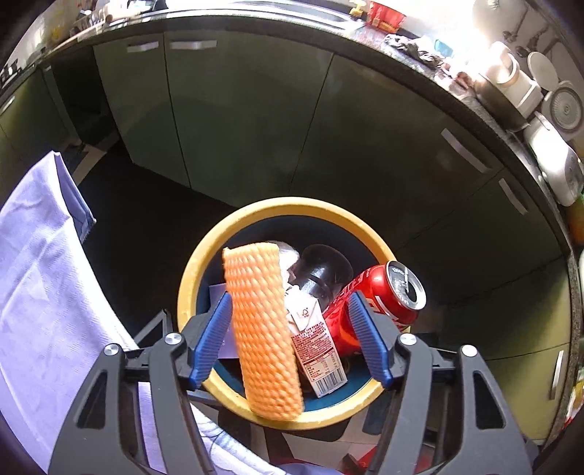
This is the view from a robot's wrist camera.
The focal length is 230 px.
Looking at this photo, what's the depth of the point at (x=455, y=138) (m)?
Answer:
~0.300 metres
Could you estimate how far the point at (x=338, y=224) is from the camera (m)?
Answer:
~0.247 metres
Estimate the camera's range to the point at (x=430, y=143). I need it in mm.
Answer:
~343 millimetres
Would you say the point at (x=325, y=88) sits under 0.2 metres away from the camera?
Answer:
No
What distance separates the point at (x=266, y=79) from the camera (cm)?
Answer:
~36.3 centimetres
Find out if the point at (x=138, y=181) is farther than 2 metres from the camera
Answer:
No
